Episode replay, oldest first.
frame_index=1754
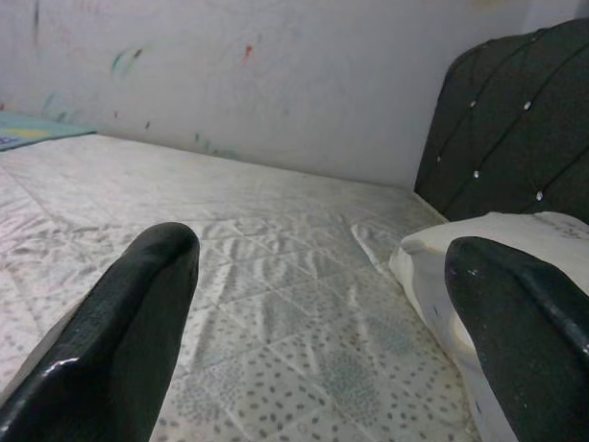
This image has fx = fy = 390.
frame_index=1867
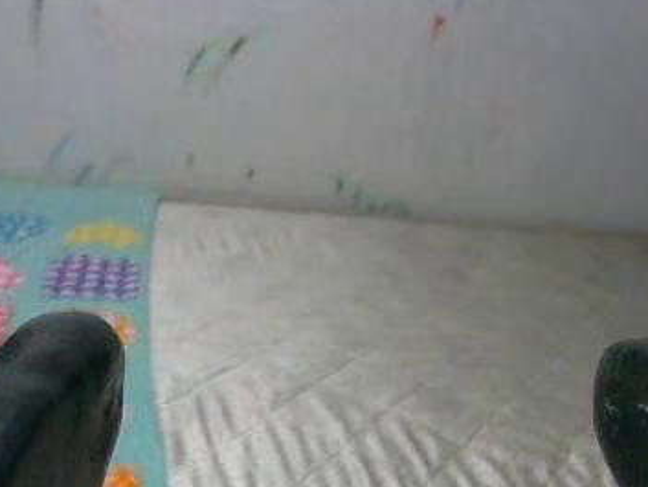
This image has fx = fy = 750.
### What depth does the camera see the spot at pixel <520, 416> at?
86.3 cm

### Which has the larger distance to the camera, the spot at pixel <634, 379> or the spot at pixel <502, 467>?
the spot at pixel <502, 467>

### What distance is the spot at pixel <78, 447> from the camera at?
8.2 cm

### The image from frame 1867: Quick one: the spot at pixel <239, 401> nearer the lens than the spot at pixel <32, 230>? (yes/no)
yes

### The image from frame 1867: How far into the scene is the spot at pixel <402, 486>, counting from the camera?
70.6 cm

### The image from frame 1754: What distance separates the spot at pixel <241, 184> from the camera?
109.9 cm

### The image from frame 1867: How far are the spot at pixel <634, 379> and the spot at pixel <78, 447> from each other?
6.7 cm

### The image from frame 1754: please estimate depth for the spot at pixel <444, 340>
48.3 cm

